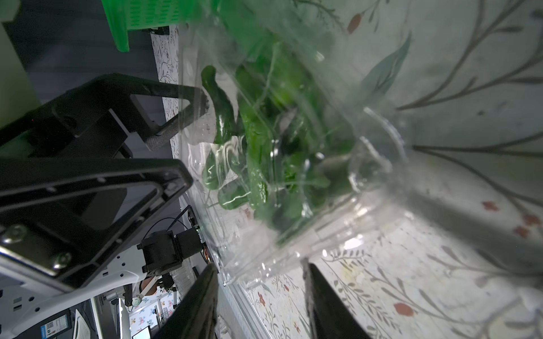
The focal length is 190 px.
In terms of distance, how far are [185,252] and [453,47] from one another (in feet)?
1.776

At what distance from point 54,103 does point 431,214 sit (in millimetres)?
218

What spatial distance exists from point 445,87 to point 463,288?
0.278ft

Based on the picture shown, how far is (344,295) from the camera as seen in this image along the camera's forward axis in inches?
5.83

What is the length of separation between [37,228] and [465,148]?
18.0cm

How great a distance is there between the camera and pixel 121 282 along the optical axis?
1.249 ft

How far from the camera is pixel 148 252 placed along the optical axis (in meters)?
0.422

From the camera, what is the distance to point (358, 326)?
0.060 m

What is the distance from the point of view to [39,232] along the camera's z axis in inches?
3.20

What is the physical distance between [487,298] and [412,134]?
0.072 meters

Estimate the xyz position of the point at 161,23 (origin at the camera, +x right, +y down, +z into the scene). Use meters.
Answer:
(-0.102, -0.135, 0.193)

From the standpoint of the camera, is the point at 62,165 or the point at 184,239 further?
the point at 184,239

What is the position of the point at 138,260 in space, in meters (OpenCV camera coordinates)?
(-0.264, 0.188, 0.405)

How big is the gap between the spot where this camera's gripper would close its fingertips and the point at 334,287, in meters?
0.093

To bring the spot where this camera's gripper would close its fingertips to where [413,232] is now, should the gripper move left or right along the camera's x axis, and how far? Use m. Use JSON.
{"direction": "right", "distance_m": 0.078}

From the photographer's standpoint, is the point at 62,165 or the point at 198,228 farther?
the point at 198,228

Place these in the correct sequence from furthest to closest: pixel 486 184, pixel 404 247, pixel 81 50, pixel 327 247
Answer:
pixel 81 50 > pixel 327 247 > pixel 404 247 > pixel 486 184

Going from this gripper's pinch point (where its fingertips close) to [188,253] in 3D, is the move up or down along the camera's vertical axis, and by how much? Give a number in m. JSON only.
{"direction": "down", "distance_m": 0.154}

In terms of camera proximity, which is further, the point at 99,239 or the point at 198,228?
the point at 198,228

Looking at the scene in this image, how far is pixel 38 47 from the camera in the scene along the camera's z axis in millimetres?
430

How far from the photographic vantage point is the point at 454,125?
7.8 centimetres

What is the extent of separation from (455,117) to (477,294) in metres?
0.073

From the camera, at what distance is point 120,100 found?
0.522ft

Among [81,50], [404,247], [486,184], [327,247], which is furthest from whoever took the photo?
[81,50]

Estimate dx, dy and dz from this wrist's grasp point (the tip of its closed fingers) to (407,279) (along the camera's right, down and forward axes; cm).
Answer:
(8.1, 0.9, 1.1)

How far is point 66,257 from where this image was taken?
0.283 feet

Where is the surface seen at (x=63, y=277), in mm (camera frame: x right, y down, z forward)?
(-90, 47, 86)
